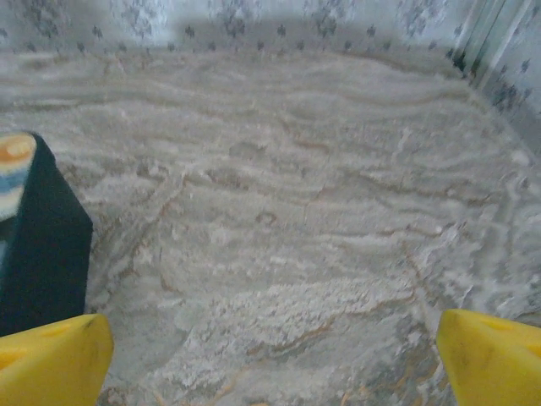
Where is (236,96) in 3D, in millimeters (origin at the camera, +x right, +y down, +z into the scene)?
(-37, -111, 344)

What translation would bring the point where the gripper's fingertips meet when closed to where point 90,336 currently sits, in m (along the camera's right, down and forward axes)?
(-0.048, -0.001, -0.009)

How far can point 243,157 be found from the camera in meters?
0.283

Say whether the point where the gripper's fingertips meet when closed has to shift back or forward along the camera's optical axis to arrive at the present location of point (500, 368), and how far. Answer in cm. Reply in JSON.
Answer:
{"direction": "back", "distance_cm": 2.3}

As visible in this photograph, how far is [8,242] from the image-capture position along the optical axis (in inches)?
5.34

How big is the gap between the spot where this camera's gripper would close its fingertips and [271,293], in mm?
112

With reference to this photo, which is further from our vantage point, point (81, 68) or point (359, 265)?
point (81, 68)

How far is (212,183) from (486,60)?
39.7 cm

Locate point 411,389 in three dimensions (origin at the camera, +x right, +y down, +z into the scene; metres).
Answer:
(0.072, 0.096, 0.169)

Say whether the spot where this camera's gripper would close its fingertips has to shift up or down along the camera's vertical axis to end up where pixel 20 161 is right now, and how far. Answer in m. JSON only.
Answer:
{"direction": "up", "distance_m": 0.056}

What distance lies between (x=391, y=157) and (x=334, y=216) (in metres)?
0.088

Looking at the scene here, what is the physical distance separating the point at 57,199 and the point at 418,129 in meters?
0.299

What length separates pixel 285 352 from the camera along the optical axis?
181 millimetres

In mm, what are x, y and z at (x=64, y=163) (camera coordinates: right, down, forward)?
(-174, -33, 275)

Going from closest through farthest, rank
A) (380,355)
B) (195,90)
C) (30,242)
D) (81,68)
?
(30,242), (380,355), (195,90), (81,68)

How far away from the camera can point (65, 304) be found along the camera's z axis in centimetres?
17.3

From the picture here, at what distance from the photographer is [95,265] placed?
0.702ft

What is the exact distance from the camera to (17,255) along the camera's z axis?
13.7 centimetres

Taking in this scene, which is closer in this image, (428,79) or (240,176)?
(240,176)

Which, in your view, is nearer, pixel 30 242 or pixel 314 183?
pixel 30 242

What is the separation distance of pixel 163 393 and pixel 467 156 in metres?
0.292

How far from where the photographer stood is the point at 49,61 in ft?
1.278

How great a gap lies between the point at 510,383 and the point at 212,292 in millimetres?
161

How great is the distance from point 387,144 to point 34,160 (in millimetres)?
264

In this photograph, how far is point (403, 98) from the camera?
34.8 cm

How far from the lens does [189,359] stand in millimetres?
177

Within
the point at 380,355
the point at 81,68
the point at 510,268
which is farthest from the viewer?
the point at 81,68
